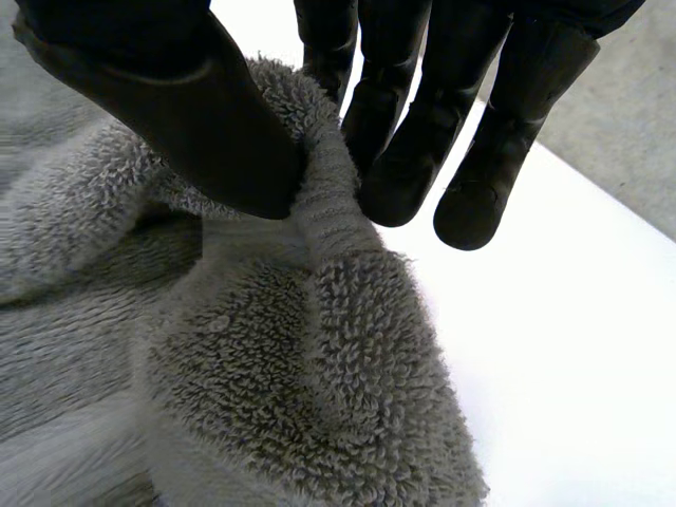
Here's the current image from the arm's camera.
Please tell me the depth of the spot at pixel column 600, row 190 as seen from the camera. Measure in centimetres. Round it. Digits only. 52
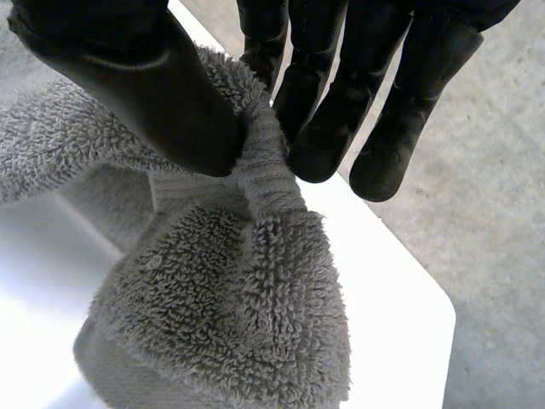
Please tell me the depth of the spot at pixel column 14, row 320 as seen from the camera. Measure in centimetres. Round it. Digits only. 28
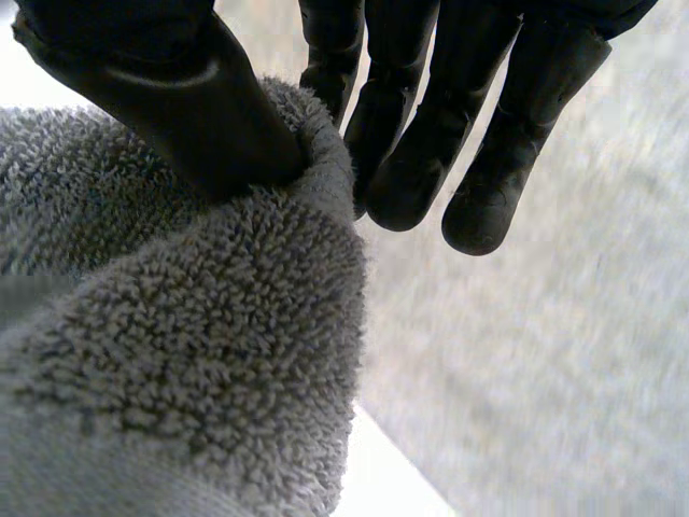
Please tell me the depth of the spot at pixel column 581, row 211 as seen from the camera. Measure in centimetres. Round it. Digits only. 61
